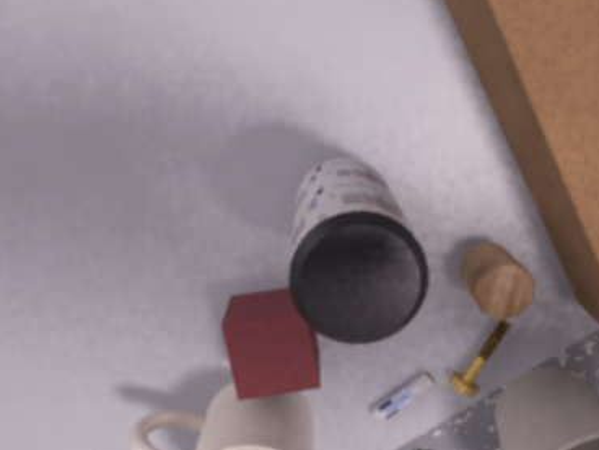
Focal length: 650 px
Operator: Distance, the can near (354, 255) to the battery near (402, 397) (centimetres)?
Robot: 18.4
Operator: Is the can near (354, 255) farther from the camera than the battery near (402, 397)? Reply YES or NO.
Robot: NO
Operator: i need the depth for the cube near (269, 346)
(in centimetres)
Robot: 34.1
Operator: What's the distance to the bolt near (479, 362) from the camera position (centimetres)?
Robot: 37.6
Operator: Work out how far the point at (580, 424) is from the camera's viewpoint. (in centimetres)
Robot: 30.6
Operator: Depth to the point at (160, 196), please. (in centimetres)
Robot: 36.9
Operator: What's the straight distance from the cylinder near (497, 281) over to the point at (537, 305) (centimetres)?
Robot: 6.6
